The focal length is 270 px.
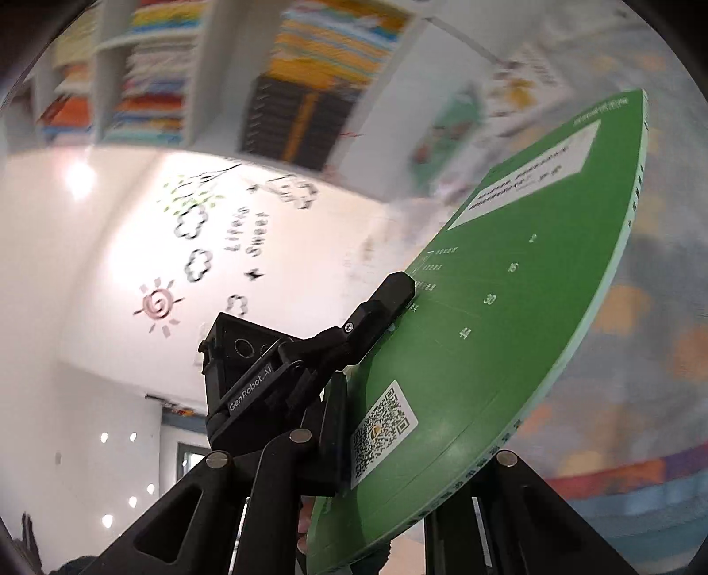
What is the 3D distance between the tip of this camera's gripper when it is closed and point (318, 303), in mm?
1706

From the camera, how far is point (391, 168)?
62.8cm

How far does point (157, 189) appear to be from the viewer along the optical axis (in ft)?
5.112

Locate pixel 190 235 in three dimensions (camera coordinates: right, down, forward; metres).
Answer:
(-1.147, -0.544, 1.587)

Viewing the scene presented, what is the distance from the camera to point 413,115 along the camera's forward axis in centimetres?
49.6

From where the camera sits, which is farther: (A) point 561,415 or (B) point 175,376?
(B) point 175,376

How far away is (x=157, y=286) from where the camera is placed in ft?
4.512

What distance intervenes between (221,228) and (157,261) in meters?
0.513

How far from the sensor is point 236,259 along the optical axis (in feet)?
5.522

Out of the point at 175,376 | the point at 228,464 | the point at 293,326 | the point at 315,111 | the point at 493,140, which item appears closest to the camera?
the point at 228,464

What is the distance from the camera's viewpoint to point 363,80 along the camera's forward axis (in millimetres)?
428

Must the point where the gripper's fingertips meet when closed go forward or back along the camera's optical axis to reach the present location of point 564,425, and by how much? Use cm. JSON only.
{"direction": "forward", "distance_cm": 5.8}

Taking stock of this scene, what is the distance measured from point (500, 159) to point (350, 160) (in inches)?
16.46

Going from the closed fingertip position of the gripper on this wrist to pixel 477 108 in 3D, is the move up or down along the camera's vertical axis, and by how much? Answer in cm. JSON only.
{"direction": "up", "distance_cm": 38.7}

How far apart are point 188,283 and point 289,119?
1.350 metres

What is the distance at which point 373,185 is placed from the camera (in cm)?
67.6

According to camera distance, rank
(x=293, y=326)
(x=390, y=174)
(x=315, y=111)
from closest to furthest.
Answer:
(x=315, y=111)
(x=390, y=174)
(x=293, y=326)

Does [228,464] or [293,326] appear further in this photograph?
[293,326]

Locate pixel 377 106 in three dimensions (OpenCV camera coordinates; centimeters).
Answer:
(4.6, -46.1, 48.0)

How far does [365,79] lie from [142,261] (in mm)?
1704

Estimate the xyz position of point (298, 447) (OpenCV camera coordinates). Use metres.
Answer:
(-0.018, 0.040, 0.075)

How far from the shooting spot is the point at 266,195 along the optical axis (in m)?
1.965

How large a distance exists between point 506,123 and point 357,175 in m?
0.435

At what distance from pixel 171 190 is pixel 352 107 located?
1.894 m

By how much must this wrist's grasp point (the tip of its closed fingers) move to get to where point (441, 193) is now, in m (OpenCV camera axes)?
(0.143, -0.242, 0.291)

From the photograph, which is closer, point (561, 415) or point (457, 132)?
point (561, 415)

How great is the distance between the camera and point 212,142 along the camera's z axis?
1.779ft
